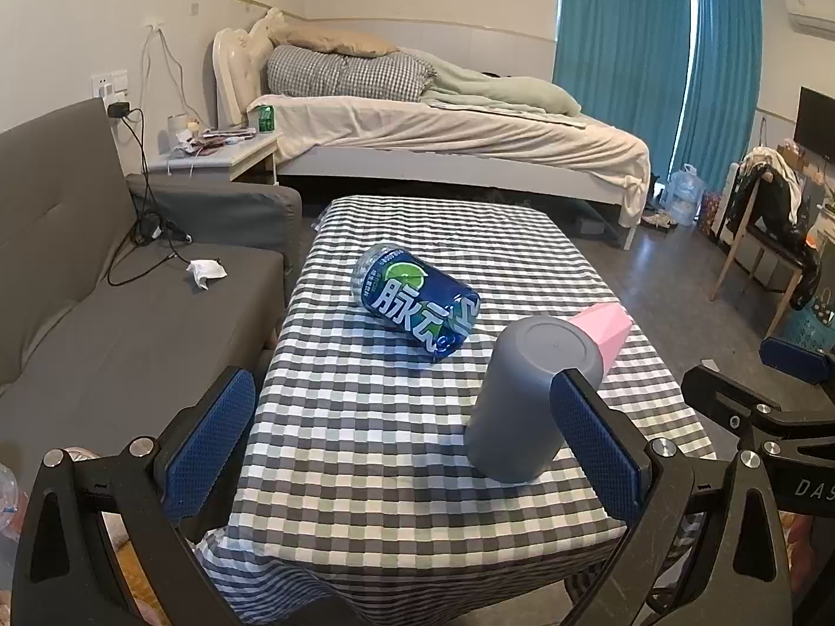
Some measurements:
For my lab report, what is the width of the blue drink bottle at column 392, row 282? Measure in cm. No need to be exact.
~6 centimeters

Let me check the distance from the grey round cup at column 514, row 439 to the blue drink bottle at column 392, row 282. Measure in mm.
~171 millimeters

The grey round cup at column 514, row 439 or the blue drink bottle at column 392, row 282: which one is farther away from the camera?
the blue drink bottle

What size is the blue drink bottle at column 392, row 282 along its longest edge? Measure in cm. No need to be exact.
~12 centimeters

